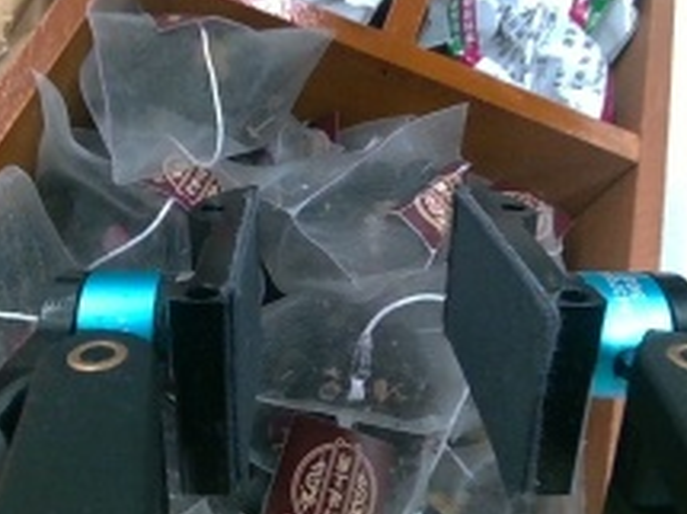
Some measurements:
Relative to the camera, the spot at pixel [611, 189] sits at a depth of 6.2 in.
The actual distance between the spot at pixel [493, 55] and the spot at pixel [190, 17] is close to 2.8 in.
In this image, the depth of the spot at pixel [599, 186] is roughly 6.3 in.
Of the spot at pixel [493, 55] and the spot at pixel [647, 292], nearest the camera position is the spot at pixel [647, 292].
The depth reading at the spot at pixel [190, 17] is 5.4 in.
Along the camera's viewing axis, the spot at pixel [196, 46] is 5.3 in out.
